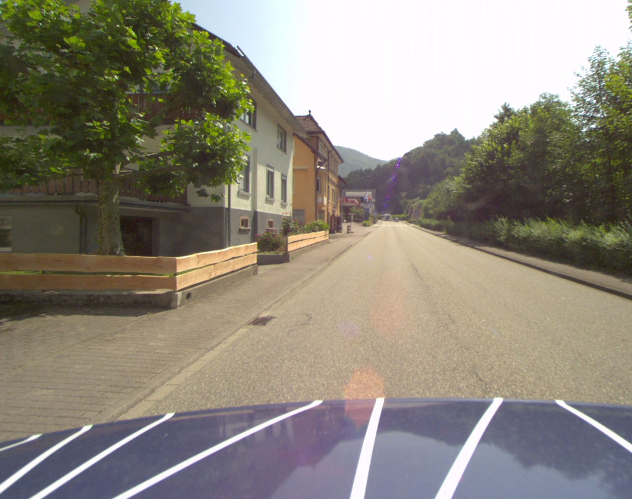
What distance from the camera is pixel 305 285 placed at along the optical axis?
377 inches

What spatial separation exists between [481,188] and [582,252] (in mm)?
16263

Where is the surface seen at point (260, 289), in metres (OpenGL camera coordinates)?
(-1.21, -0.93, -8.78)

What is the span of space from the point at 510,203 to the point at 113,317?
75.8ft

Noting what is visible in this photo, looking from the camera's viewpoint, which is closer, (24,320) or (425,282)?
(24,320)

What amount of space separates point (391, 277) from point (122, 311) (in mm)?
6407

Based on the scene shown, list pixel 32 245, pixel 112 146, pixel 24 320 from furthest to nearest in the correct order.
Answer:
pixel 32 245 → pixel 112 146 → pixel 24 320

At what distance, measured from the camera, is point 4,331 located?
5791mm

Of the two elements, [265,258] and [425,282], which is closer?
[425,282]

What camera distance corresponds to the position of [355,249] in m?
20.2

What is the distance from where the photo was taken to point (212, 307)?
7.15 m

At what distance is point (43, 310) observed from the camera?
6.51 m

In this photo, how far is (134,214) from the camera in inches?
485

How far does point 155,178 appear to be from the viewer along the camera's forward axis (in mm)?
8573

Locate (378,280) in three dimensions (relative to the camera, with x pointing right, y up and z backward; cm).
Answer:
(184, -86, -983)

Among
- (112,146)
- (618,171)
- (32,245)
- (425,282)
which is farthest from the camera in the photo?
(618,171)

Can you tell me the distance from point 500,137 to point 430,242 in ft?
30.0

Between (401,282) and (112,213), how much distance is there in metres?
7.03

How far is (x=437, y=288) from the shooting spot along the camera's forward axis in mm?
8135

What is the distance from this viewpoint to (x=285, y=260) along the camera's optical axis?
1336 cm

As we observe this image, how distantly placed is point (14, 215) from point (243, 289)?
662 cm

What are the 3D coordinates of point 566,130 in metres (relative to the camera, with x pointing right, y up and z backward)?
(14.24, 6.72, -17.26)

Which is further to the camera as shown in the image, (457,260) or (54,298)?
(457,260)
